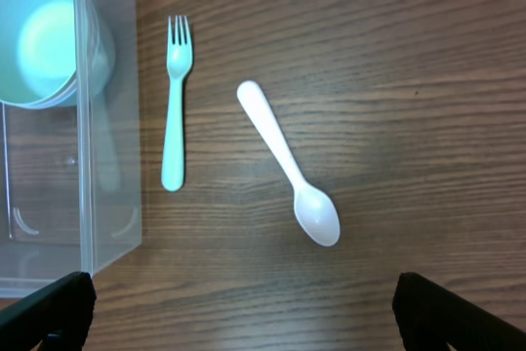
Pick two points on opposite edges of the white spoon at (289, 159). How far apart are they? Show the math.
Physical size ≈ 15.8 cm
Endpoints: (250, 81), (331, 244)
Size in the image = √((331 - 250)² + (244 - 81)²) = 182 px
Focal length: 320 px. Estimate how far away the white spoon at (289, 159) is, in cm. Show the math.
Depth = focal length · physical size / size in the image = 320 · 15.8 / 182 = 27.8 cm
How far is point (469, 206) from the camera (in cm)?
25.5
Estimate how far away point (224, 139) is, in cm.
29.5
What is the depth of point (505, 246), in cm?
25.0
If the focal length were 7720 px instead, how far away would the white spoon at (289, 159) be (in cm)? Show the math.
Depth = focal length · physical size / size in the image = 7720 · 15.8 / 182 = 670.2 cm
